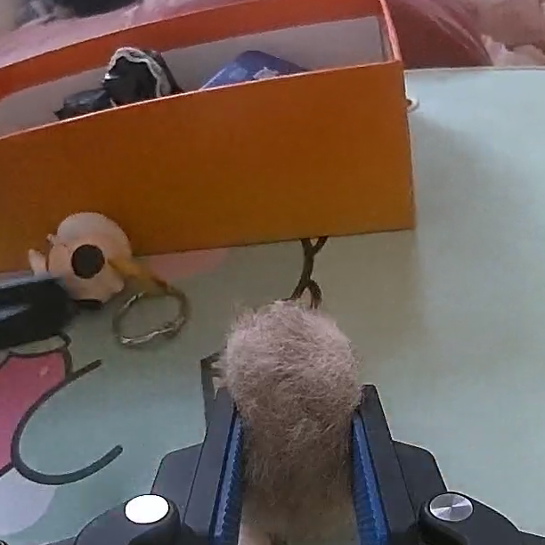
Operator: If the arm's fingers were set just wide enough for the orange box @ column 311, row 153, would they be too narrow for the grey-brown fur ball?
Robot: no
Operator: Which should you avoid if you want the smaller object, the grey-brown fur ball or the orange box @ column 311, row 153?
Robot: the orange box
